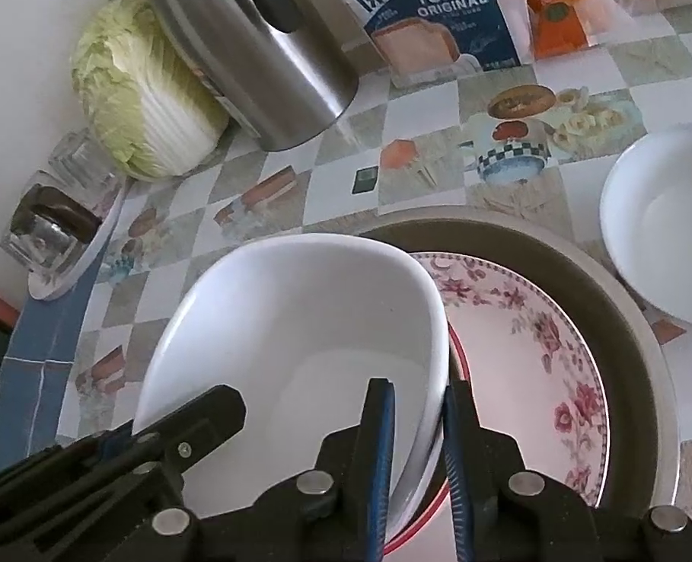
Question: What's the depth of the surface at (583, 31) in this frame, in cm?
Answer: about 29.6 centimetres

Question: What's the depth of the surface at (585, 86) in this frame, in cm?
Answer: about 29.6 centimetres

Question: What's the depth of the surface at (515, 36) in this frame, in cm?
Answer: about 31.4 centimetres

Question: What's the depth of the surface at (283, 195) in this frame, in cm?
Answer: about 40.7 centimetres

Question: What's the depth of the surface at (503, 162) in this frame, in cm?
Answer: about 30.2 centimetres

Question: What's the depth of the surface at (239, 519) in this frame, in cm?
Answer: about 7.4 centimetres

